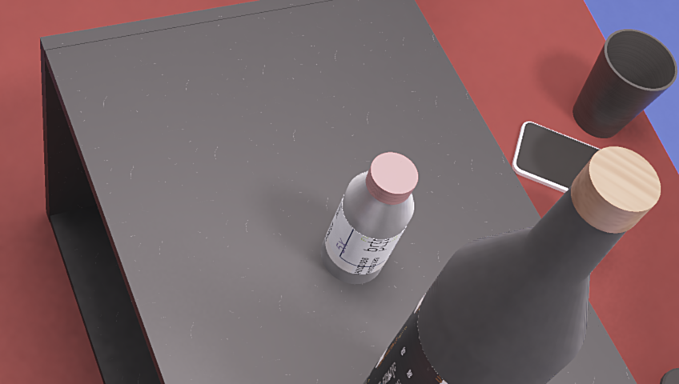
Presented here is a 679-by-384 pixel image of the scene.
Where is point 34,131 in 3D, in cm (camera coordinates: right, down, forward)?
(-30.5, -6.1, 97.8)

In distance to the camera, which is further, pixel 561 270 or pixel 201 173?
pixel 201 173

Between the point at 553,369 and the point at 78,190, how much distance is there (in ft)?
1.856

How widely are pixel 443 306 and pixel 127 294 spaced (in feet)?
1.630

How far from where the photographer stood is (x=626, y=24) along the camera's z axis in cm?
261.4

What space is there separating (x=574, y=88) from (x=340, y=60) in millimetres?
494

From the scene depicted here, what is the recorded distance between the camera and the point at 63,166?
0.859 metres

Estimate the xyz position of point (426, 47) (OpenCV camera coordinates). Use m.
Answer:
(0.072, -0.120, 0.809)

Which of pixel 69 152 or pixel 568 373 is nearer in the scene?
pixel 568 373

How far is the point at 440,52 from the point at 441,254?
0.192m

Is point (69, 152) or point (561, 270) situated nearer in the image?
point (561, 270)

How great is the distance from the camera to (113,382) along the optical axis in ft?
2.787

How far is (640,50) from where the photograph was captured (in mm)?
1116

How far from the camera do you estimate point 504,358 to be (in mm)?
450

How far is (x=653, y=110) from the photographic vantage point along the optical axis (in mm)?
2468

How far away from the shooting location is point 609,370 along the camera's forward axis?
0.687 m

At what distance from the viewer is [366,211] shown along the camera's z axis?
60.8 cm
